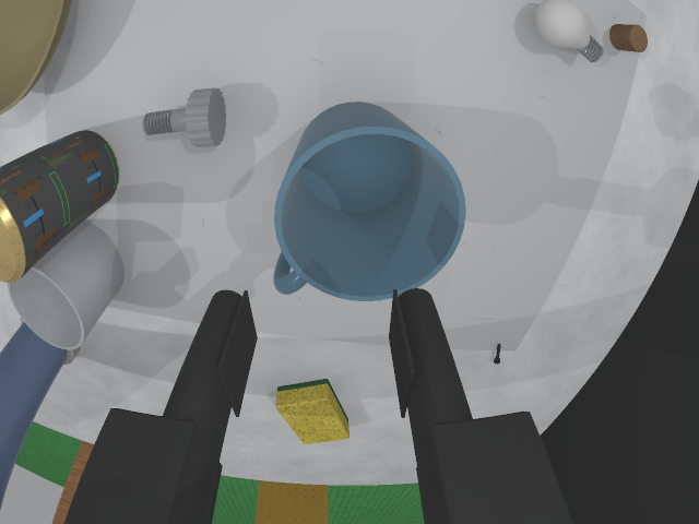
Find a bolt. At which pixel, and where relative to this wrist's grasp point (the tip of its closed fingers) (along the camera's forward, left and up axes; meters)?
(198, 119), offset (0.070, 0.080, 0.100)

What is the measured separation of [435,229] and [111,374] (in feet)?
1.418

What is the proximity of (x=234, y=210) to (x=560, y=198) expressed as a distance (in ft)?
0.890

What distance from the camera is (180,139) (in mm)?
216

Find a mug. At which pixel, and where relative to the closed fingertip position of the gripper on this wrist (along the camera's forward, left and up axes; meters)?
(365, 207), offset (0.144, -0.021, 0.056)

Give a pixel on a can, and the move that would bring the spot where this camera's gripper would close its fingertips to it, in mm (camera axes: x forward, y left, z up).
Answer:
(51,197), offset (41, 167, 55)

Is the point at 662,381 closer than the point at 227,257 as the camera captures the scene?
No

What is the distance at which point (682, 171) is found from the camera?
0.240 m

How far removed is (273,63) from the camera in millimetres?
195

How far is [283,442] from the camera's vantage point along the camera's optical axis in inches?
17.24

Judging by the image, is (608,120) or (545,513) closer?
(545,513)

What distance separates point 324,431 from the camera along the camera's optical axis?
0.370 meters

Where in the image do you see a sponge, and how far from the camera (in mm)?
[312,412], 346 mm

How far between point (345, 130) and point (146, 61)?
178mm

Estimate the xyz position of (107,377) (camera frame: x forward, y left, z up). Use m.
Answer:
(0.359, 0.322, -0.154)

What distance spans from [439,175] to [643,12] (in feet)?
0.904

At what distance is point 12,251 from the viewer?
120 mm

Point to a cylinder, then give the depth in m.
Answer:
(628, 37), 0.157 m

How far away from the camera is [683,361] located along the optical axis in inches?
12.20

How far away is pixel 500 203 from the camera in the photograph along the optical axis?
256 mm

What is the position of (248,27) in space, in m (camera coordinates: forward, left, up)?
(0.180, 0.066, 0.152)

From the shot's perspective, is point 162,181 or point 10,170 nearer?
point 10,170
